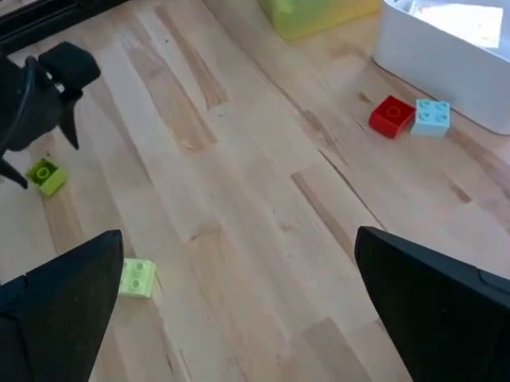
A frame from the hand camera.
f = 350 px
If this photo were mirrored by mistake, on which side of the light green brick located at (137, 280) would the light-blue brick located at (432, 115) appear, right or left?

Left

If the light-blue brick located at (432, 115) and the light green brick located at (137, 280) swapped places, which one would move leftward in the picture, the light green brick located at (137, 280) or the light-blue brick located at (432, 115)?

The light-blue brick

